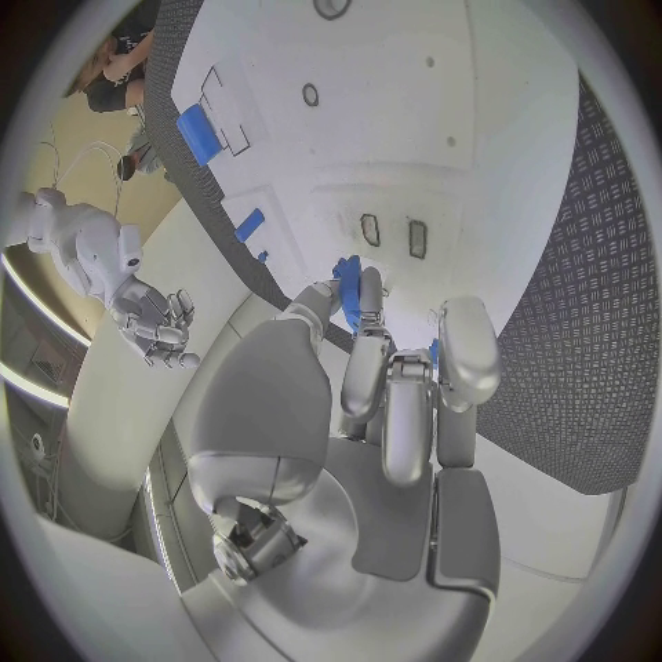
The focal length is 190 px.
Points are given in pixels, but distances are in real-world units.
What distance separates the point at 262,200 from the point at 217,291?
137.4cm

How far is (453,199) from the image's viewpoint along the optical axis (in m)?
0.08

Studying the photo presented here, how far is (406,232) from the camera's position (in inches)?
4.44

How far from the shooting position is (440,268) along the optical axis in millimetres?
114

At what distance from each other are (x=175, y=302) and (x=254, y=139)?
0.626 ft

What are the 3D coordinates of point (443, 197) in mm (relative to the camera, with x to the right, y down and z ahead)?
(62, -60, 83)

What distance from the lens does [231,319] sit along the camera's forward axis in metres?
1.44

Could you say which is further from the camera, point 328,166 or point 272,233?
point 272,233

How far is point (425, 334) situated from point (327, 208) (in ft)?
0.46

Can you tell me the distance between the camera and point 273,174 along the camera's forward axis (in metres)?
0.16

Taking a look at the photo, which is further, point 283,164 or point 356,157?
point 283,164

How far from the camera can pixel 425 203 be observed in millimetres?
90

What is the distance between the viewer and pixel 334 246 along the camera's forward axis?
176mm

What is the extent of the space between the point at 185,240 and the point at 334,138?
1.35 meters

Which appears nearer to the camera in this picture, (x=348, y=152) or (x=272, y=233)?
(x=348, y=152)

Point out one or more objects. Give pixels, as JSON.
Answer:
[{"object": "thick blue cylinder", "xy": [197, 134]}]

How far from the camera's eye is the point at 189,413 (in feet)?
3.59

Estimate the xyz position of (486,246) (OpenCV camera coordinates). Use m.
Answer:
(0.093, -0.042, 0.086)
